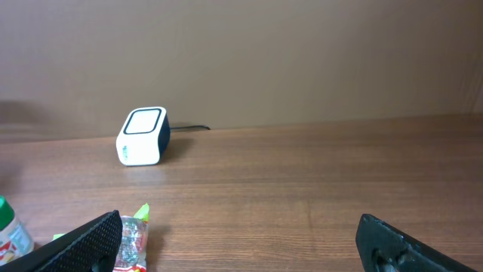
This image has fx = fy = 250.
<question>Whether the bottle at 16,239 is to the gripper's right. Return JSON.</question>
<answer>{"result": false}</answer>
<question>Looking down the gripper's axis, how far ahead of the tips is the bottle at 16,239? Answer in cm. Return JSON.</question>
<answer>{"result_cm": 14.6}</answer>
